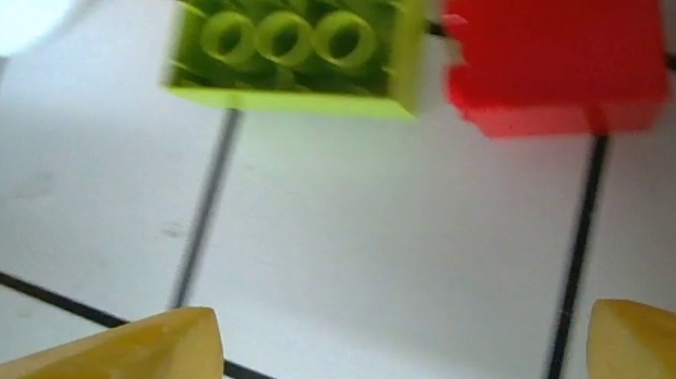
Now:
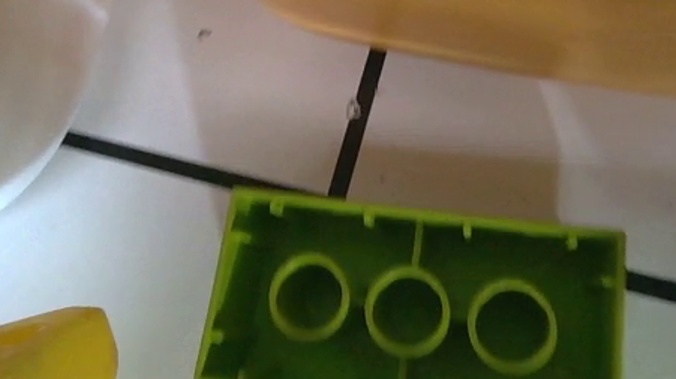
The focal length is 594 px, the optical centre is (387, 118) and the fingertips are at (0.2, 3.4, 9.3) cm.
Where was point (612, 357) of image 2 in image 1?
[393, 46]
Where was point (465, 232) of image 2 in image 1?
out of view
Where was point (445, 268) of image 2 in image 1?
[313, 16]
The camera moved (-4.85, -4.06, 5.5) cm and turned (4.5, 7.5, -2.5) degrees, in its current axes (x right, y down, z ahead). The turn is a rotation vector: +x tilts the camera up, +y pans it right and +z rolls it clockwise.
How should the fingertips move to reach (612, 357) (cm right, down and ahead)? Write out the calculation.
In image 1: (393, 46)
Lens distortion: small
Corrected for the turn = (393, 46) rotated by (-4.5, -7.5, 2.5) degrees = (317, 91)
Disparity in x = 317 − 612 = -295 px
Pixels from centre = 317 − 387 = -70 px
Depth = (focal length × move right − pixels from centre × move ahead) ÷ disparity = (594 × (-4.85) − (-70) × 5.5) ÷ (-295) = (-2880.9 − (-385)) ÷ (-295) = -2495.9 ÷ (-295) = 8.5 cm
Right of the camera = (x − centre x) × depth ÷ focal length = (612 − 387) × 8.5 ÷ 594 = 3.2 cm
Down from the camera = (y − centre y) × depth ÷ focal length = (357 − 118) × 8.5 ÷ 594 = 3.4 cm
From the fingertips = (right, down, depth) − fingertips = (3.2, 3.4, 8.5) − (0.2, 3.4, 9.3) = (3.0, 0.0, -0.8) cm
Is that point where the fingertips would close? maybe
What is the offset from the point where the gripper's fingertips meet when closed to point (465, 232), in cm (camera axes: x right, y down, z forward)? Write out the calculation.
In image 1: out of view, so can't triangulate
Depth ≈ 9.3 cm
Right of the camera = (x − centre x) × depth ÷ focal length = (465 − 387) × 9.3 ÷ 594 = 1.2 cm
Down from the camera = (y − centre y) × depth ÷ focal length = (232 − 118) × 9.3 ÷ 594 = 1.8 cm
From the fingertips = (right, down, depth) − fingertips = (1.2, 1.8, 9.3) − (0.2, 3.4, 9.3) = (1.0, -1.6, 0.0) cm
Is that point where the fingertips would close? maybe
